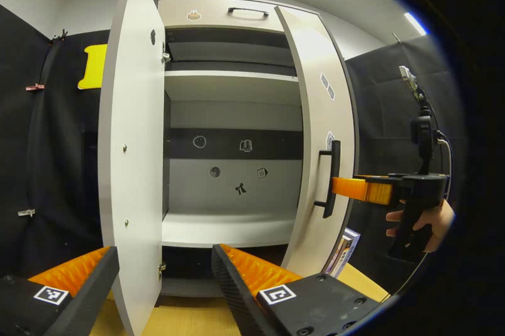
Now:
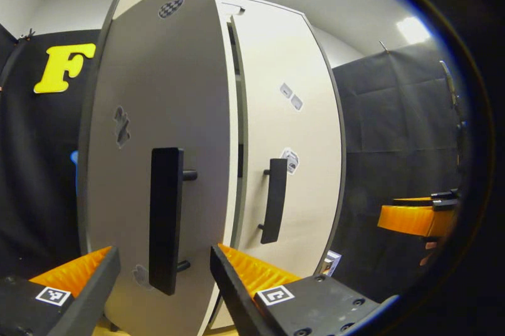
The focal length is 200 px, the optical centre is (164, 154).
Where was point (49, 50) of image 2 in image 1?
[87, 49]
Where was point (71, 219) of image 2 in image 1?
hidden
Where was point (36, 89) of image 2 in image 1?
[79, 85]
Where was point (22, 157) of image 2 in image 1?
[71, 149]
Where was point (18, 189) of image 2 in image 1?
[67, 179]
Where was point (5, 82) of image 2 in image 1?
[47, 81]
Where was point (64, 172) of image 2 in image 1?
hidden
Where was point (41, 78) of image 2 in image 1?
[83, 75]
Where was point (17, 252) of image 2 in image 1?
[63, 237]
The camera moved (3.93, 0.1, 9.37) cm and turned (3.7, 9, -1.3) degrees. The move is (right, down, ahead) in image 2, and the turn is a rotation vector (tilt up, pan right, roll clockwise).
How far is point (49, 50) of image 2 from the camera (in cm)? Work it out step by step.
In image 1: (87, 49)
Lens distortion: too large to triangulate
Depth ≈ 76.7 cm
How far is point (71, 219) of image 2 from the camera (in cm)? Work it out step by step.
In image 1: hidden, so can't triangulate
Depth ≈ 77.2 cm
